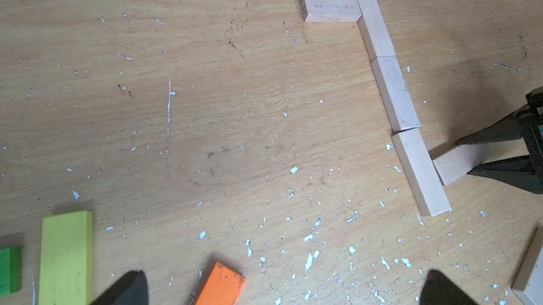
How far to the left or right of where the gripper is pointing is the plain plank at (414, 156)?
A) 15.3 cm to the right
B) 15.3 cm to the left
A)
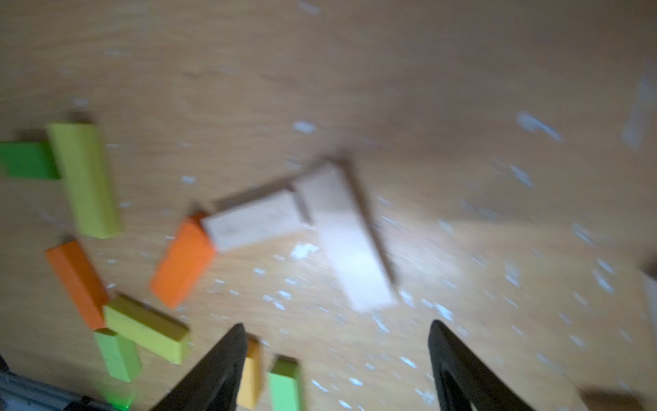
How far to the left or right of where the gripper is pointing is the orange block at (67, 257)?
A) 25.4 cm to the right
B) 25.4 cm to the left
B)
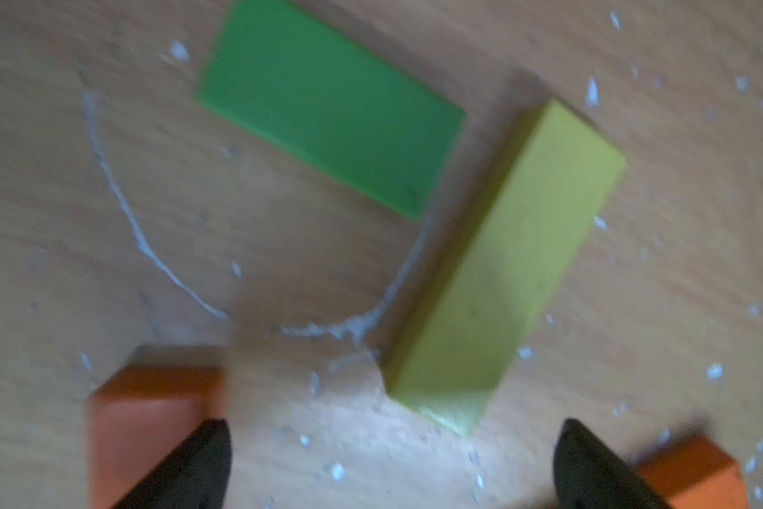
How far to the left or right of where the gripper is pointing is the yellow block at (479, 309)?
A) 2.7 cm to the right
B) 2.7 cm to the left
A)
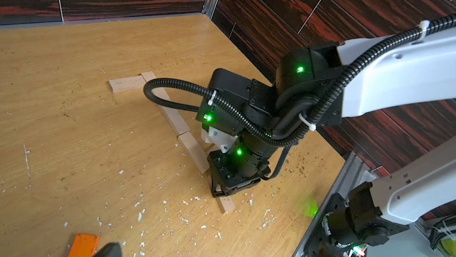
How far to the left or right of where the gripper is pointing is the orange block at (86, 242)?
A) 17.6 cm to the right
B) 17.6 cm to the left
B)
